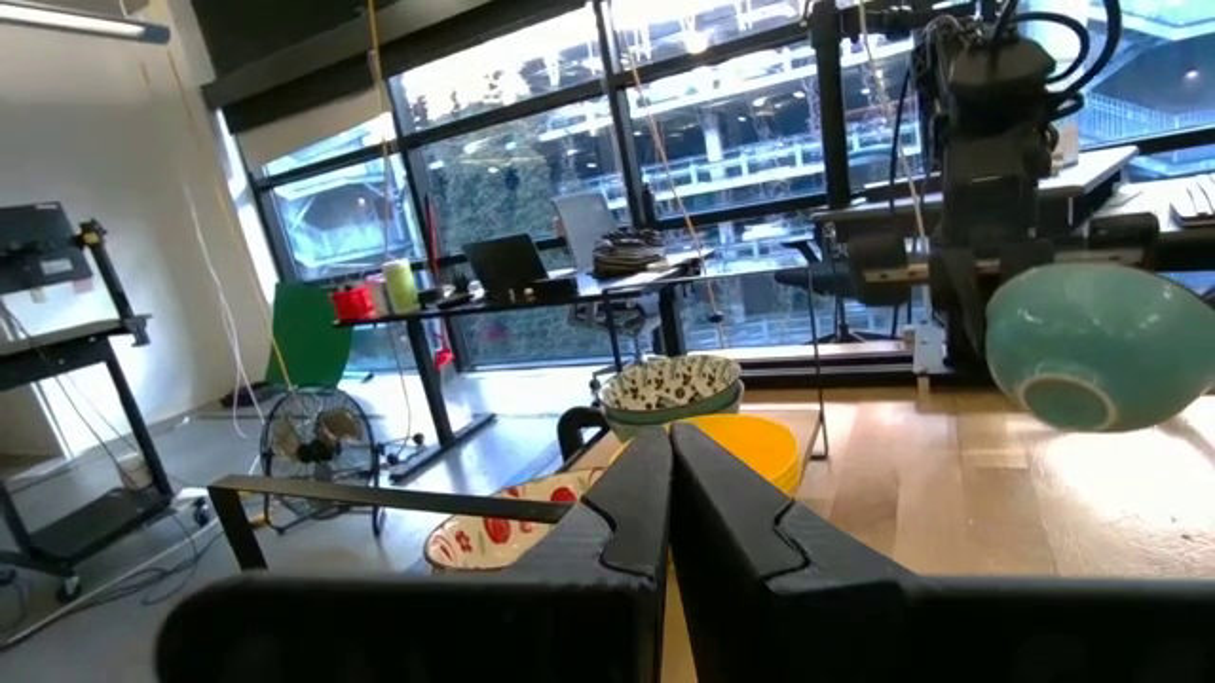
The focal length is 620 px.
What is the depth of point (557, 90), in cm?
337.6
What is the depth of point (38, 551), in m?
2.51
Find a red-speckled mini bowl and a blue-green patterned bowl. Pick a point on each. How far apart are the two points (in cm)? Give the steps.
Red-speckled mini bowl: pixel (475, 543), depth ≈ 33.4 cm
Blue-green patterned bowl: pixel (1098, 329), depth ≈ 33.1 cm
Gap in the image plane ≈ 35.9 cm
Depth gap = 33.4 - 33.1 = 0.3 cm
Distance = sqrt(gap in the image plane^2 + depth gap^2) = sqrt(35.9^2 + 0.3^2) = 35.9 cm
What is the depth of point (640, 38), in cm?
316.8
